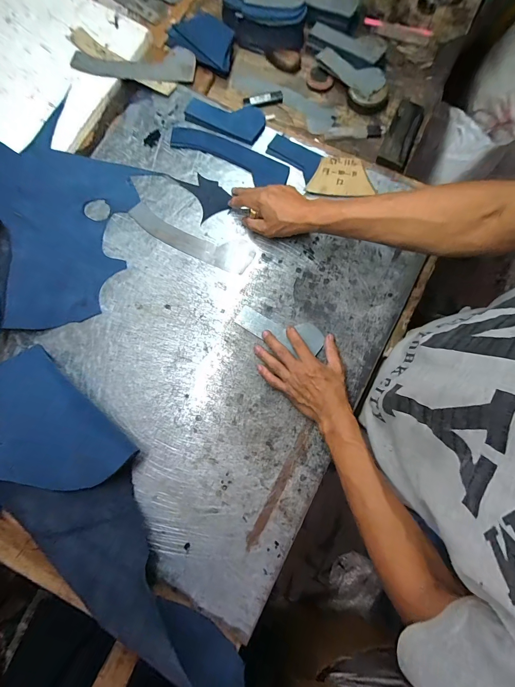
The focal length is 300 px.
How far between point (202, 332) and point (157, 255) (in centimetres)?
15.9

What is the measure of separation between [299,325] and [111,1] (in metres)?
0.789

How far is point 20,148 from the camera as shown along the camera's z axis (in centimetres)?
53.8

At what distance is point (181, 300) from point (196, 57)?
1.581ft

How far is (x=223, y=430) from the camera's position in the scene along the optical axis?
47.8 centimetres

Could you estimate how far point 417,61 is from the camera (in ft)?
2.154

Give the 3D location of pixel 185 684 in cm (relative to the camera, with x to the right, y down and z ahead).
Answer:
(-7.9, 37.4, 33.1)

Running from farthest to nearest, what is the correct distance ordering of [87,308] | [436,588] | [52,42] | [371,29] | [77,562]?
1. [371,29]
2. [52,42]
3. [87,308]
4. [77,562]
5. [436,588]

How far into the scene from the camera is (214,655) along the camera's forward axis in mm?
384

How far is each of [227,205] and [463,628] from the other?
0.592 meters

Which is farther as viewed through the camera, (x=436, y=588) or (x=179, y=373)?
(x=179, y=373)

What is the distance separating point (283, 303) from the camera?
1.688 ft

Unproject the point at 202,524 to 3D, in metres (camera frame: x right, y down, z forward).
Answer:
(-0.083, 0.271, 0.451)

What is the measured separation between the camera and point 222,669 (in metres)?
0.375

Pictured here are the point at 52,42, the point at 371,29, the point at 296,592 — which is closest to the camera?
the point at 52,42

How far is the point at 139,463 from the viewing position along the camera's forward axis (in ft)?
1.533

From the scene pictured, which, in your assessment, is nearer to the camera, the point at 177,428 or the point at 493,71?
the point at 177,428

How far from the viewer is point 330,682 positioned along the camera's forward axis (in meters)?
0.920

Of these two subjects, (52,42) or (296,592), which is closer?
(52,42)

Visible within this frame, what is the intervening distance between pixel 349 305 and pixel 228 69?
20.88 inches

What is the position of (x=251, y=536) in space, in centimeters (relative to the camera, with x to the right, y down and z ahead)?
(-0.9, 28.6, 44.7)

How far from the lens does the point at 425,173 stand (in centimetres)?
86.1

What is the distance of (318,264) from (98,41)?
0.600 metres
